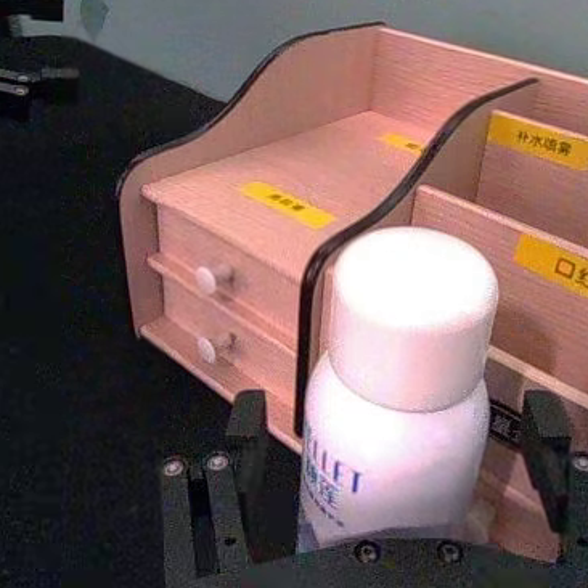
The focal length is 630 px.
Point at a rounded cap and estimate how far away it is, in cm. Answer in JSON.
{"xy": [413, 304], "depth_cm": 12.4}
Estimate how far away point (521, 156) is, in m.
0.29
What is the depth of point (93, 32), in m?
0.78
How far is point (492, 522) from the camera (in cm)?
22.4
